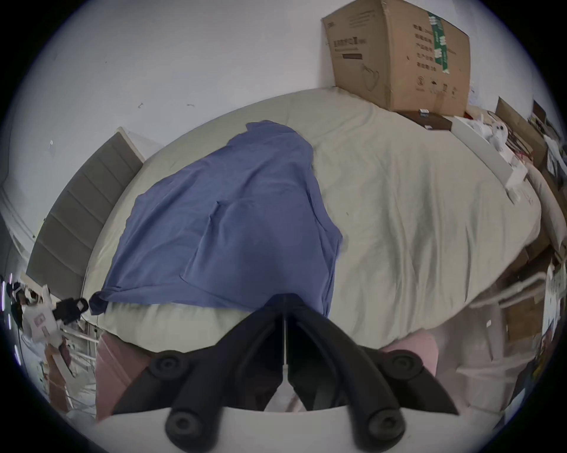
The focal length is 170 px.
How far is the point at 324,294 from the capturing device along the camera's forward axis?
0.18m

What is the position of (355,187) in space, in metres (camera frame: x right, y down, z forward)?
(0.121, -0.066, 0.262)

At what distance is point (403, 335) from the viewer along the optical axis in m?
0.13

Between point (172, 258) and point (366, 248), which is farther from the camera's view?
point (172, 258)

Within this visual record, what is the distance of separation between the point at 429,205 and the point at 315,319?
0.27 m

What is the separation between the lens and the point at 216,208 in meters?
0.29

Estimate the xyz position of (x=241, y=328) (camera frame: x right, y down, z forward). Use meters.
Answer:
(-0.020, 0.048, 0.068)

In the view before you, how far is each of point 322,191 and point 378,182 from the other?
10.3 cm

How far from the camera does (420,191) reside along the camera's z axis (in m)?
0.23

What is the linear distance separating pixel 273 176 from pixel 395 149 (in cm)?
28.5

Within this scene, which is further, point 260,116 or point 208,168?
point 260,116

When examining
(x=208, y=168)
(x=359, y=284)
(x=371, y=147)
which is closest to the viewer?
(x=359, y=284)

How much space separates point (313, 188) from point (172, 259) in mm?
279

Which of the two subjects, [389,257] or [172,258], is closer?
[389,257]

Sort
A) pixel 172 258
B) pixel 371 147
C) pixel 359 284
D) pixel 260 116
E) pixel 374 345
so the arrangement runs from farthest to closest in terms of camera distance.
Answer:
pixel 260 116 > pixel 371 147 > pixel 172 258 > pixel 359 284 > pixel 374 345

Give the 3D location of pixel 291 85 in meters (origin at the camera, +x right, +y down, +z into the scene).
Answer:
(0.048, -0.862, 0.786)

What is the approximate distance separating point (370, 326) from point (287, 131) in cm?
46.3

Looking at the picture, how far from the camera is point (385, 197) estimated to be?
236 mm

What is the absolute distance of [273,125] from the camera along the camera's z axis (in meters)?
0.46

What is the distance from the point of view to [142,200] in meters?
0.44

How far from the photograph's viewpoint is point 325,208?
0.25 m

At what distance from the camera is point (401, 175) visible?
0.25 metres

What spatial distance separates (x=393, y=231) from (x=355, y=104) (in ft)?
1.86
